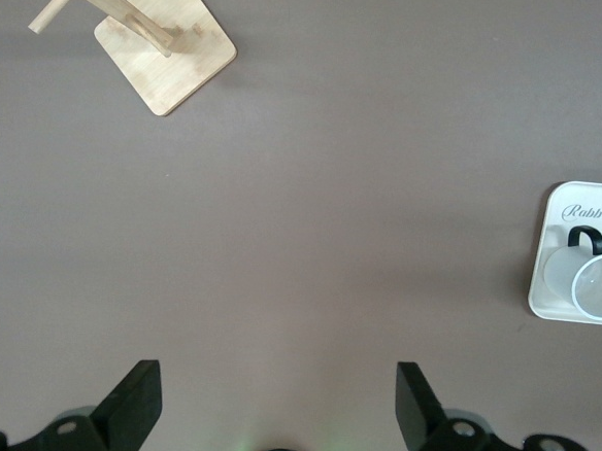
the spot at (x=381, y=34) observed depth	59 centimeters.
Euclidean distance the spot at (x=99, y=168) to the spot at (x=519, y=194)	67 centimeters.
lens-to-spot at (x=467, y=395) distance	67 centimeters.
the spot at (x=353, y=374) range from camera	68 centimeters.
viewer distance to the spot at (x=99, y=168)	65 centimeters.
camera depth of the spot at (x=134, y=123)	64 centimeters.
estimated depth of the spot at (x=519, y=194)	61 centimeters.
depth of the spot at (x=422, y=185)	62 centimeters.
